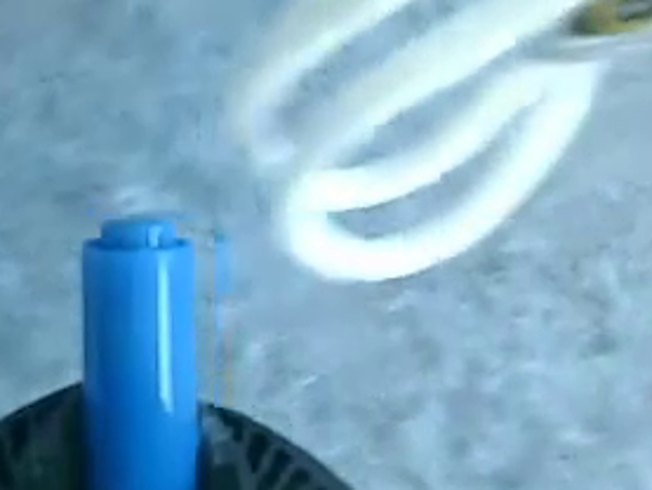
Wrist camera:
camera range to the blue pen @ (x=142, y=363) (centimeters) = 11
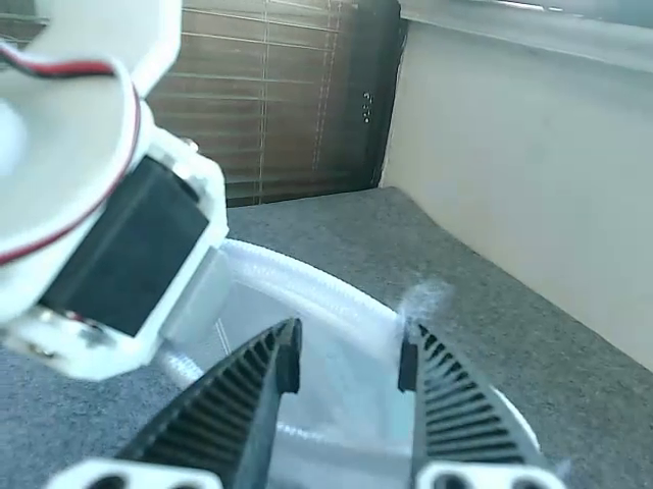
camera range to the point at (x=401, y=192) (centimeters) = 67
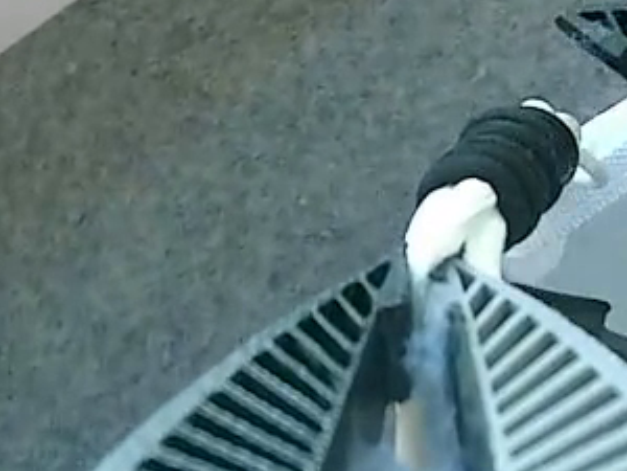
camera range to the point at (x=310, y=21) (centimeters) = 42
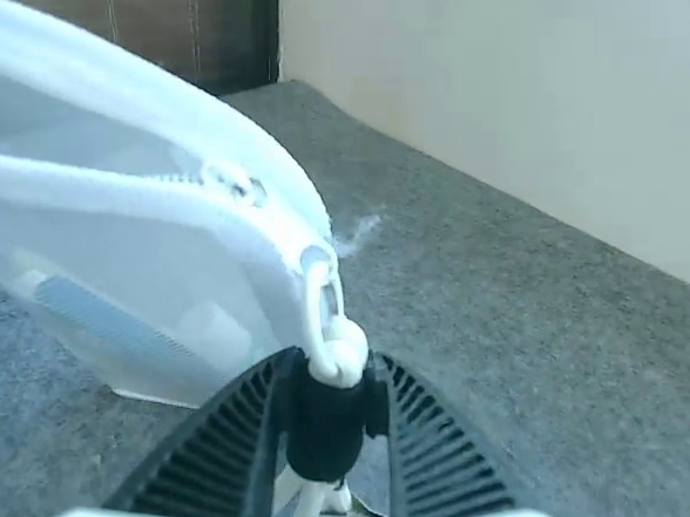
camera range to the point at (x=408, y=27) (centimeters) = 49
